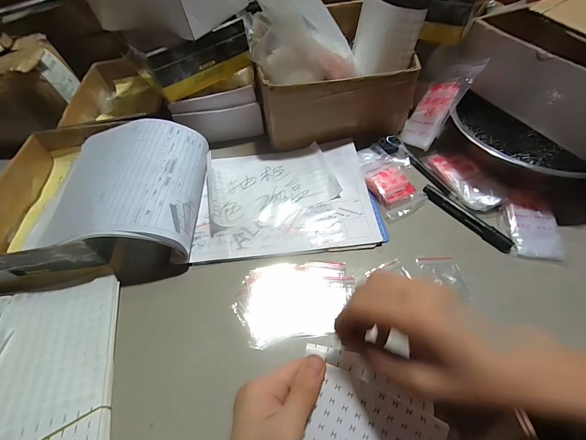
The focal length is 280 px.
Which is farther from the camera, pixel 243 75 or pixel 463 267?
pixel 243 75

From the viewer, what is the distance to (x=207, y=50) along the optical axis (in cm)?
46.4

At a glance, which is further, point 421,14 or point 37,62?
point 37,62

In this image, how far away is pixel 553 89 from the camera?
0.356 meters

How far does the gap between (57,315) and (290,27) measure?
515mm

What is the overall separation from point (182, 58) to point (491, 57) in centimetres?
47.7

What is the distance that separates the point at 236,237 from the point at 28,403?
27.1cm

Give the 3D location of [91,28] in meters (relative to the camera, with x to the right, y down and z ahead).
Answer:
(-0.426, -0.406, 0.591)

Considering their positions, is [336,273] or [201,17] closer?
[336,273]

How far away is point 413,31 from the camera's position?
0.428 metres

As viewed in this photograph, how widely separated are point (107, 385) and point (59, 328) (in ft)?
0.319

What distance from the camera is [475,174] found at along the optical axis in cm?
42.4

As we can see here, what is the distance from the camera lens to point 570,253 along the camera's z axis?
35.3cm

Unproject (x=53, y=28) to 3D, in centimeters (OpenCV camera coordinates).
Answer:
(-47.4, -38.0, 55.2)

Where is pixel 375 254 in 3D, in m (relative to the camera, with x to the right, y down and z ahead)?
(0.111, 0.046, 0.374)

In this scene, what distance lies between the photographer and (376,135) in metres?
0.534

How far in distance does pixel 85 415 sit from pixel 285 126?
1.464ft

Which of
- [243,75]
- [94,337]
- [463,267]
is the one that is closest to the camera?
[94,337]

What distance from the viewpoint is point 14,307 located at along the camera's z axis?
34.1 centimetres

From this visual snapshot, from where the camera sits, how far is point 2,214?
413mm

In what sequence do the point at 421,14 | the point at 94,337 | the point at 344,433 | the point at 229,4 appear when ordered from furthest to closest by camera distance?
the point at 229,4 > the point at 421,14 > the point at 94,337 > the point at 344,433

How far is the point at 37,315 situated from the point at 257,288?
263 millimetres

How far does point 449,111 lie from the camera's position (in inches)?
17.59
